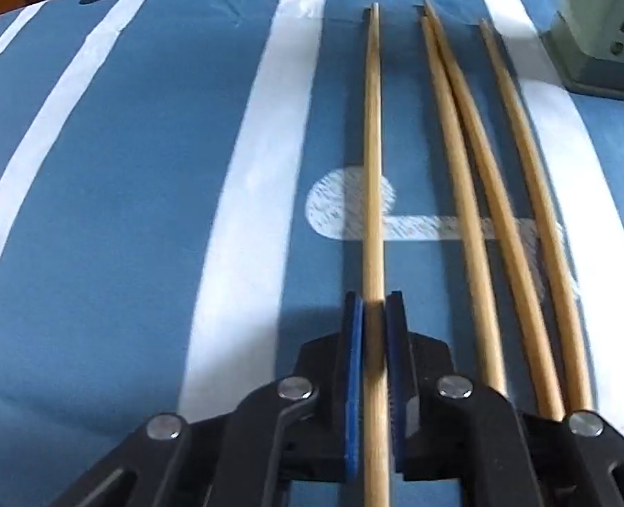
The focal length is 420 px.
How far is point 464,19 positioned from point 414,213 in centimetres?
14.8

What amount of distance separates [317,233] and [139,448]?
0.100 meters

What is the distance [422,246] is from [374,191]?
27mm

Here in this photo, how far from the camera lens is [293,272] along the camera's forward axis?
0.466 ft

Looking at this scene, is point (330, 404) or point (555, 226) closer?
point (330, 404)

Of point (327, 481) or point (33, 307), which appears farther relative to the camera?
point (33, 307)

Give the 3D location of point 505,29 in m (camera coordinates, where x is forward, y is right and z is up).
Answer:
(0.207, 0.113, 0.133)

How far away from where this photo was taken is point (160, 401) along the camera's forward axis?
123mm

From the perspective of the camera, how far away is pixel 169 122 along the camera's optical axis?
183 millimetres

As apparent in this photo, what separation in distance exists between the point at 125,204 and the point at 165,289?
0.045m

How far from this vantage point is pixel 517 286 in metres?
0.129

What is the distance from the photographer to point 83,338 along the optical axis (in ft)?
0.442

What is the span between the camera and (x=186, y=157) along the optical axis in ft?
0.561

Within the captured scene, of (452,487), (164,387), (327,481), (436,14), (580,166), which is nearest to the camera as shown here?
(327,481)

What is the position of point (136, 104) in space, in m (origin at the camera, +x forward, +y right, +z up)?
(0.191, -0.091, 0.071)

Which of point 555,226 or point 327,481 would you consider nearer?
point 327,481

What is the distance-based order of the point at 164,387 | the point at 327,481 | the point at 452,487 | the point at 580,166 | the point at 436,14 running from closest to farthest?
the point at 327,481
the point at 452,487
the point at 164,387
the point at 580,166
the point at 436,14

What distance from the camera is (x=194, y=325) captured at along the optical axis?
0.444ft

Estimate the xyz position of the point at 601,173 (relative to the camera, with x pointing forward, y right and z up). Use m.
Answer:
(0.152, 0.127, 0.033)

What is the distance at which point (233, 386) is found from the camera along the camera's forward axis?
125 mm

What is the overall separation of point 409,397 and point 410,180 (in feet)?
0.332

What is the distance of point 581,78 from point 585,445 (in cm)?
19.6

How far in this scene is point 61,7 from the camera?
26.6 cm
